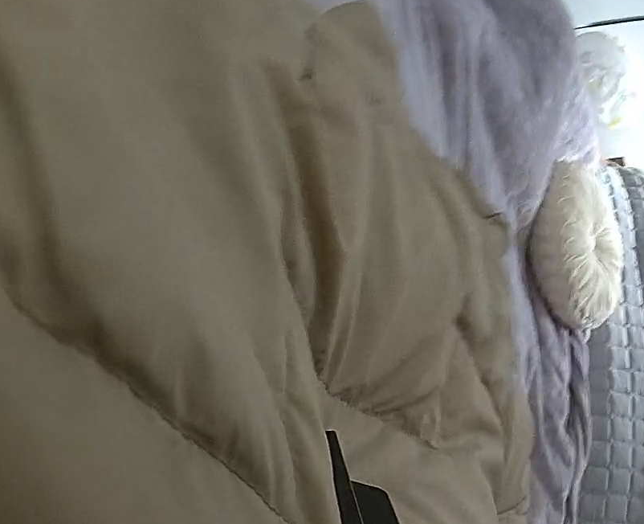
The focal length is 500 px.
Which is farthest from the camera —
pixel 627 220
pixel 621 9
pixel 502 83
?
pixel 621 9

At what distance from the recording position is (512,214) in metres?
0.894

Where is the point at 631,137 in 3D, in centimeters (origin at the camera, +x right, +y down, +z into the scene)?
(146.8, -62.1, 198.0)

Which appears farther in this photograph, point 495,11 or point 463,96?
point 495,11

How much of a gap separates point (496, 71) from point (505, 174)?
0.611 feet

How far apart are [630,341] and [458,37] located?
113.8 centimetres

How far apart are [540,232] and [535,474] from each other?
480mm

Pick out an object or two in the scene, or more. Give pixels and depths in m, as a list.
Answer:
- lavender bedspread [480, 36]: 0.701 m
- cream round cushion [580, 257]: 0.946 m

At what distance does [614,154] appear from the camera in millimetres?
1999

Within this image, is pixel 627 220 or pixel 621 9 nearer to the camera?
pixel 627 220

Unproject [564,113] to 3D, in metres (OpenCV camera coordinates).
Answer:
(0.511, -0.318, 0.927)

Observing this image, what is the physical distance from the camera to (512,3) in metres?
0.802

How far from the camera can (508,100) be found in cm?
78.1

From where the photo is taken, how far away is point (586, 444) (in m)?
0.927

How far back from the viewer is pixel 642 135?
1.952 m

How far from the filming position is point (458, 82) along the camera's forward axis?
61.3 cm

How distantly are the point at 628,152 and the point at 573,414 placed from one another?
5.225 feet

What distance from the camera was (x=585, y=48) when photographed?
1.919 m
